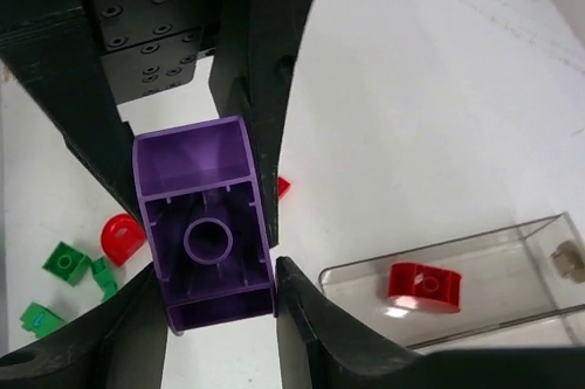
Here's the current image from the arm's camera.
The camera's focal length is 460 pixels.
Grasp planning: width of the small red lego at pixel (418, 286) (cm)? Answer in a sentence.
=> The real-world width of the small red lego at pixel (418, 286) is close to 4.2 centimeters.
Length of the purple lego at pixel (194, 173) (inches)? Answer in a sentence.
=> The estimate for the length of the purple lego at pixel (194, 173) is 2.4 inches.
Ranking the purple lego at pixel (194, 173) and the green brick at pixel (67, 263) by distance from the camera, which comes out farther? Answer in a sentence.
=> Given the purple lego at pixel (194, 173) and the green brick at pixel (67, 263), the farther one from the lens is the green brick.
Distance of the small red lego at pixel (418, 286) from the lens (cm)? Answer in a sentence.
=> The small red lego at pixel (418, 286) is at a depth of 40.6 centimeters.
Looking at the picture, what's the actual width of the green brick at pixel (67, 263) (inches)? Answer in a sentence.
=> For the green brick at pixel (67, 263), the width is 1.4 inches.
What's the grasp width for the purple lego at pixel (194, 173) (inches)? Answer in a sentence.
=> The physical width of the purple lego at pixel (194, 173) comes out to 1.3 inches.
